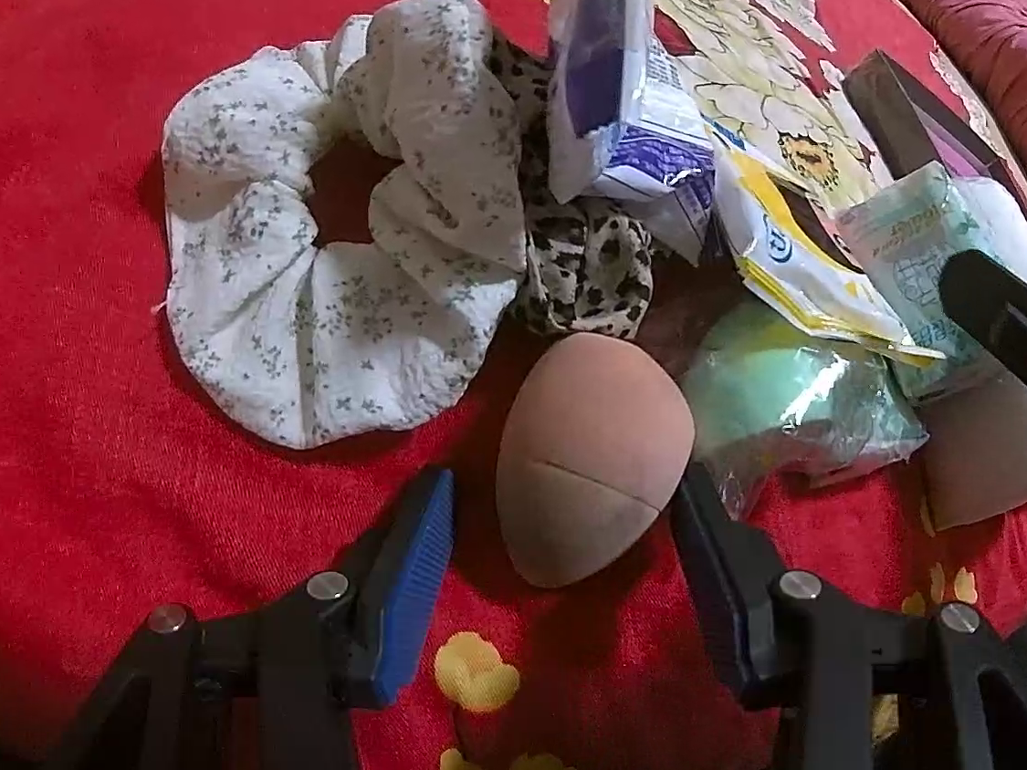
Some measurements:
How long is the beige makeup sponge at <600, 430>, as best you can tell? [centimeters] 5.0
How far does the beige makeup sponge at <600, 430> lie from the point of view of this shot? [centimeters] 9.6
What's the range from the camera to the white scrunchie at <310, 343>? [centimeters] 9.7
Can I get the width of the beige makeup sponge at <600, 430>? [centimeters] 3.3
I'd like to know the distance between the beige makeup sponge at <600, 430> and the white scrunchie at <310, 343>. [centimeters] 5.5
